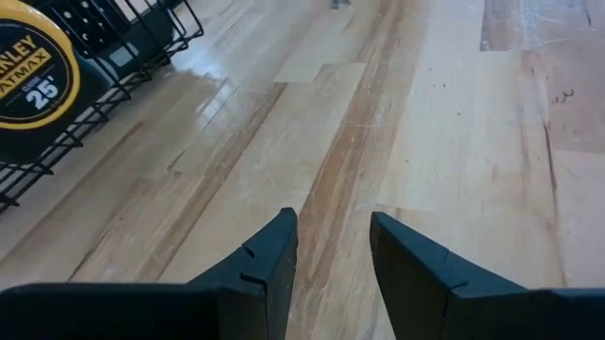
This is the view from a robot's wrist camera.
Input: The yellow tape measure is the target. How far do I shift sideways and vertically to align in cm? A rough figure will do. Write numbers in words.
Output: seventeen centimetres left / six centimetres up
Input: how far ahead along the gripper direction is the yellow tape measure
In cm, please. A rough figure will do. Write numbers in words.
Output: nine centimetres
